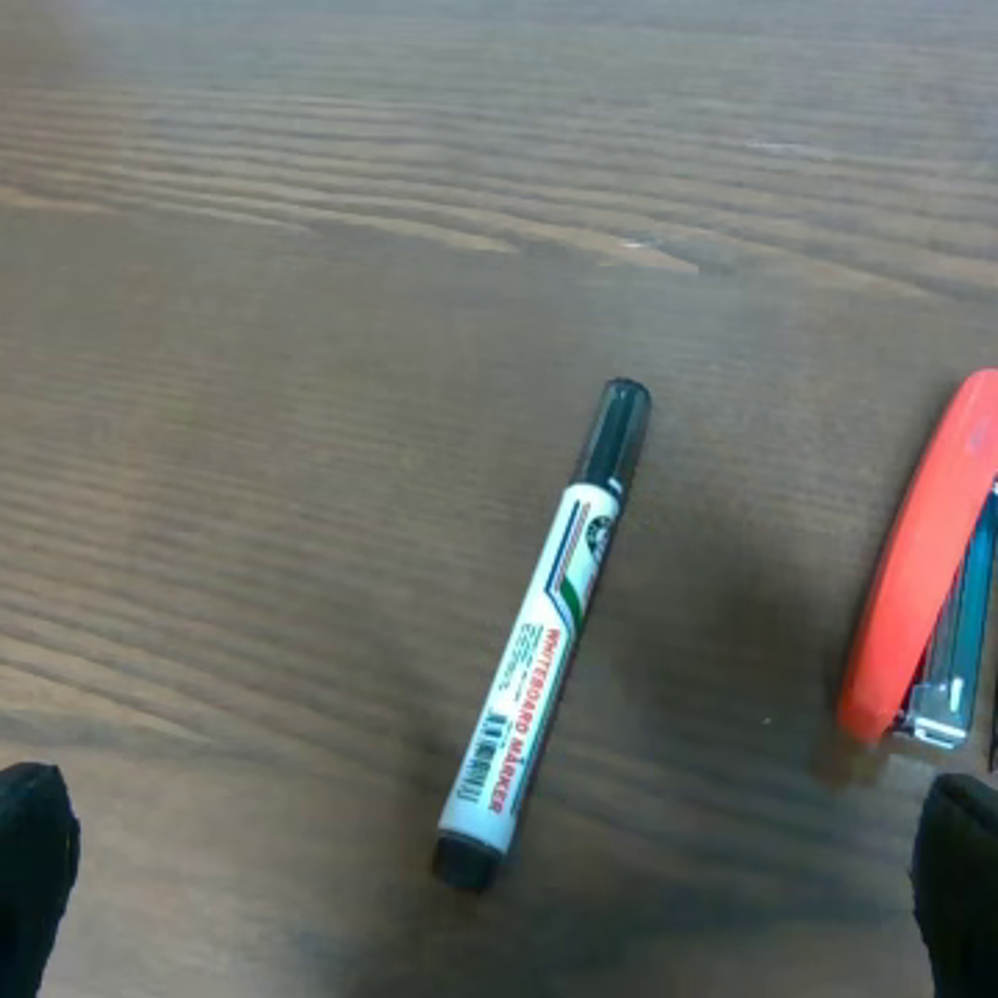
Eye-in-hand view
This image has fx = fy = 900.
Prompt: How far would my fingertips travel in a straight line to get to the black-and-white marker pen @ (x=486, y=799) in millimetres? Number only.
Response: 100

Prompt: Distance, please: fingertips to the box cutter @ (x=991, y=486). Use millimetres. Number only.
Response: 174

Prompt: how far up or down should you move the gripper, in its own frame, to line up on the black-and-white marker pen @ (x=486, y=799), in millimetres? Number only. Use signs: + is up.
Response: -69

